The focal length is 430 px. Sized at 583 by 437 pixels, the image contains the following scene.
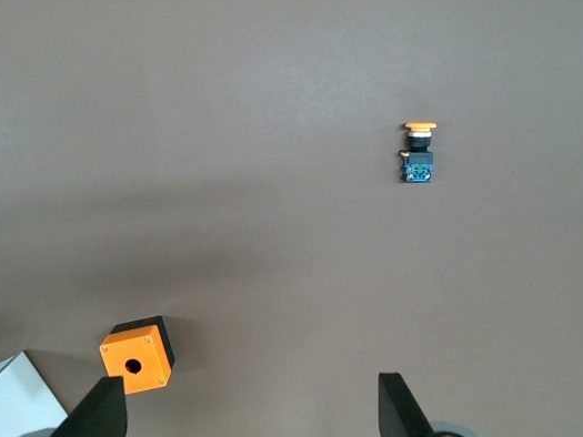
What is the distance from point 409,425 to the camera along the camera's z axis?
4.53 inches

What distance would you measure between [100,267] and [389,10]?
1.683ft

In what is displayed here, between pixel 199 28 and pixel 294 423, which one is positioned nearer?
pixel 199 28

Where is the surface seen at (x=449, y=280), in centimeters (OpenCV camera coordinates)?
(22.8, 8.9, 62.5)

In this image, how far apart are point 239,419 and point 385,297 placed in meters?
0.29

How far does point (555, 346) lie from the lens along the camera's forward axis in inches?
25.90

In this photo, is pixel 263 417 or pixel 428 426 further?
pixel 263 417

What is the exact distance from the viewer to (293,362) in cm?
63.9

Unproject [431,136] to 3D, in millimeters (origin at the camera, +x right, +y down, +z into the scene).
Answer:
(186, -109, 579)

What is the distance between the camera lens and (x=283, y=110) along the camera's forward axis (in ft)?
1.84

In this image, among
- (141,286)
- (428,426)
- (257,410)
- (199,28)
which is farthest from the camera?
(257,410)

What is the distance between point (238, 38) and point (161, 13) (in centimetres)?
9.8

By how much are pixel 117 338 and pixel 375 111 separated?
0.46 meters

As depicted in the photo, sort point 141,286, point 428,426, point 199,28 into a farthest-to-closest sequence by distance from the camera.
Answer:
1. point 141,286
2. point 199,28
3. point 428,426

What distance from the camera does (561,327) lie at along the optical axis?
65.1 centimetres

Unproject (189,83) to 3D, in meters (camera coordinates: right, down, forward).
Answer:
(-0.131, -0.173, 0.548)

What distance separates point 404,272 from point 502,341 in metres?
0.19

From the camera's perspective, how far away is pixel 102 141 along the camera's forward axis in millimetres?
557

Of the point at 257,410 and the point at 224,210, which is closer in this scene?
the point at 224,210

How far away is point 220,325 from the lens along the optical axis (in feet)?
2.04

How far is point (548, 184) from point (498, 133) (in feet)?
0.34

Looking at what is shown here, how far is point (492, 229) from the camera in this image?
61.2 centimetres

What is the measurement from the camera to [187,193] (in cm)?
57.7
